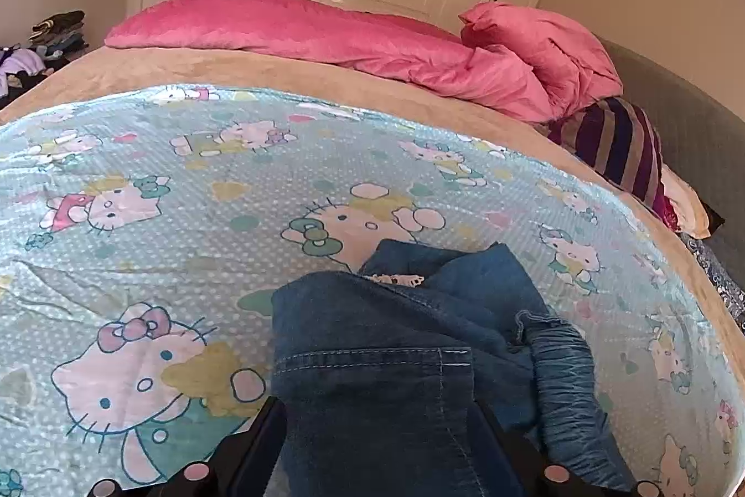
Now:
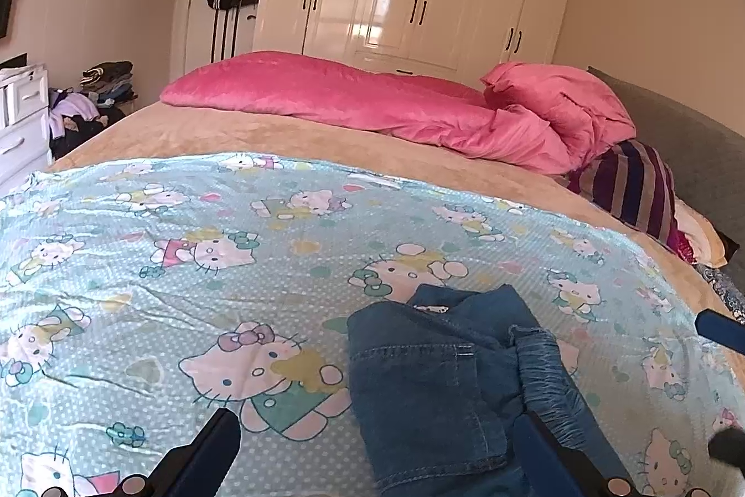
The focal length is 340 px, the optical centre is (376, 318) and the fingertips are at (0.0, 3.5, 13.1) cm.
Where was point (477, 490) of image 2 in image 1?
out of view
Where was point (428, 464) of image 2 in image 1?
out of view
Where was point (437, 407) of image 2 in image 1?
[414, 464]
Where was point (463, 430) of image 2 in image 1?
out of view
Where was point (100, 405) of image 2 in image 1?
out of view
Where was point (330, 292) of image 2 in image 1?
[254, 253]
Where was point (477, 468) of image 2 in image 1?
out of view
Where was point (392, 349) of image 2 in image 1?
[337, 356]
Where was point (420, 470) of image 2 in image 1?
out of view
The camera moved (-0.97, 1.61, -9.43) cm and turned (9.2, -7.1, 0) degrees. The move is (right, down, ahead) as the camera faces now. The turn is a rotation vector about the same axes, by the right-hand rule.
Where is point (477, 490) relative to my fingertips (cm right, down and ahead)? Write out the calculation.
Match in image 1: out of view, so can't triangulate
Depth ≈ 15.2 cm
Right of the camera ≈ 5.1 cm
Down from the camera ≈ 8.7 cm
Offset = (right, down, depth) − fingertips = (5.1, 8.7, 15.2) − (0.0, 3.5, 13.1) = (5.1, 5.2, 2.1) cm
If I closed now, would that point be between the fingertips? no
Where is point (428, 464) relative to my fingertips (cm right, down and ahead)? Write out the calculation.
Match in image 1: out of view, so can't triangulate
Depth ≈ 16.7 cm
Right of the camera ≈ 2.7 cm
Down from the camera ≈ 7.7 cm
Offset = (right, down, depth) − fingertips = (2.7, 7.7, 16.7) − (0.0, 3.5, 13.1) = (2.7, 4.2, 3.6) cm
If I closed now, would that point be between the fingertips? no
